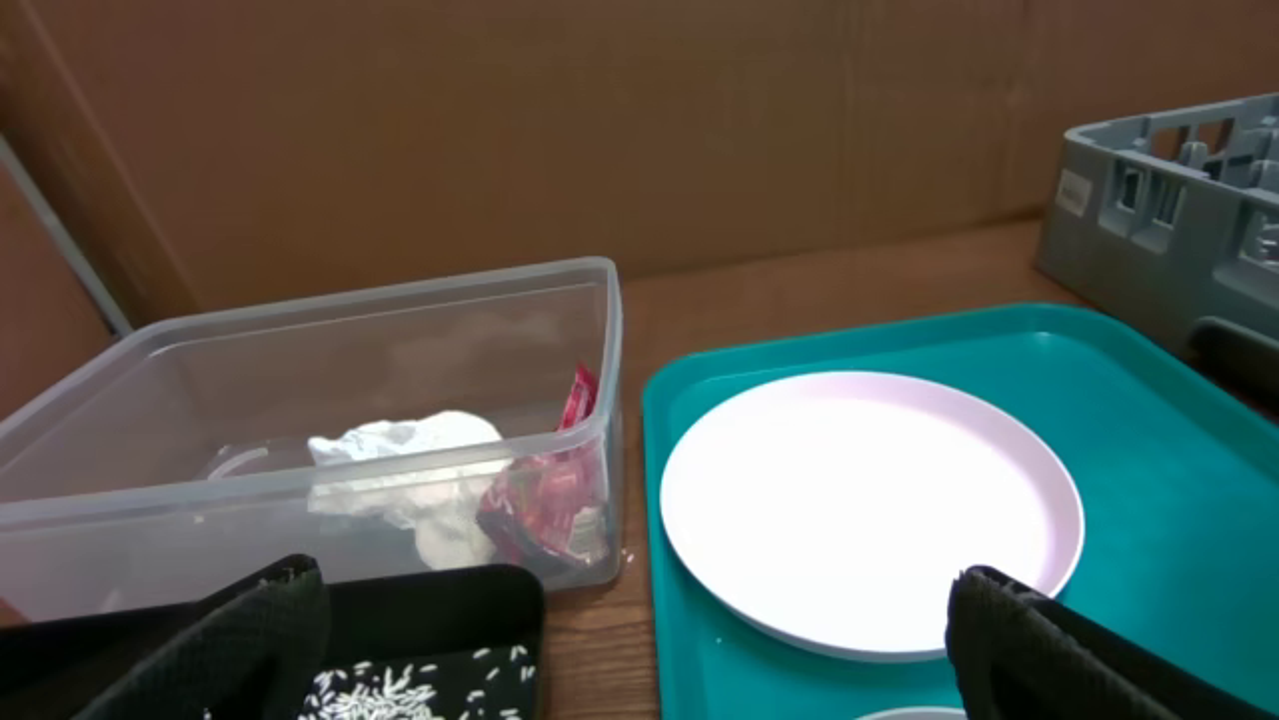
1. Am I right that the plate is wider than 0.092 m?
Yep
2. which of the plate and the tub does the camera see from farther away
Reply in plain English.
The tub is more distant.
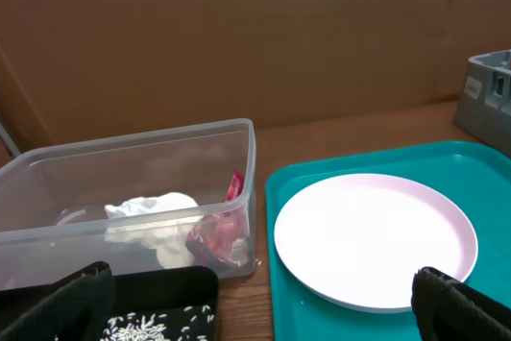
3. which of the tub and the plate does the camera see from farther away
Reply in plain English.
The tub is more distant.
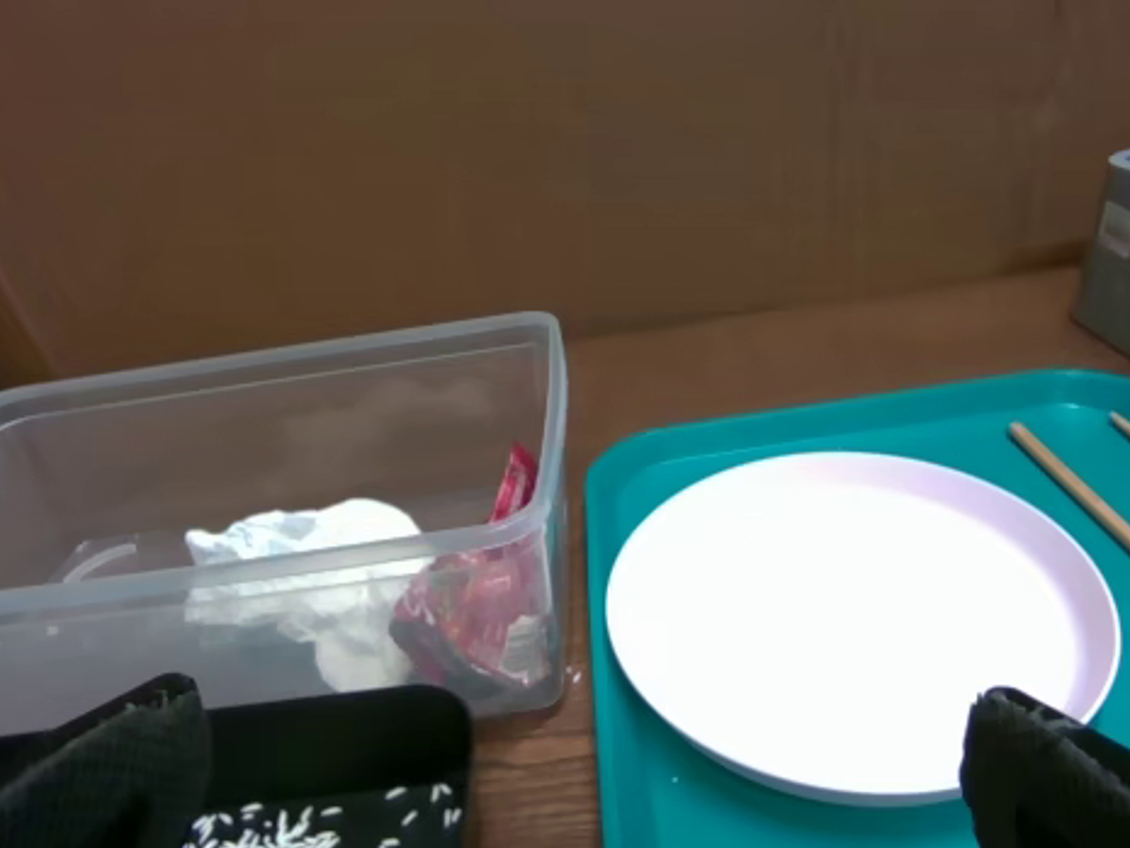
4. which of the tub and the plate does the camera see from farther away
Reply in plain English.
The tub is more distant.
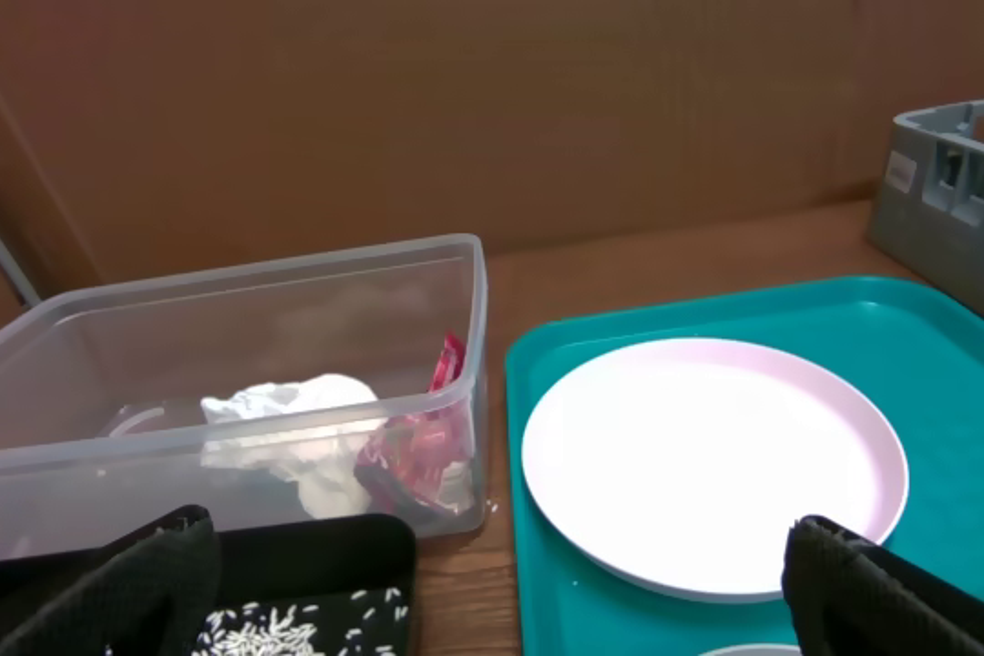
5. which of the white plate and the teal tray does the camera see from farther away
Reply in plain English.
The teal tray is more distant.
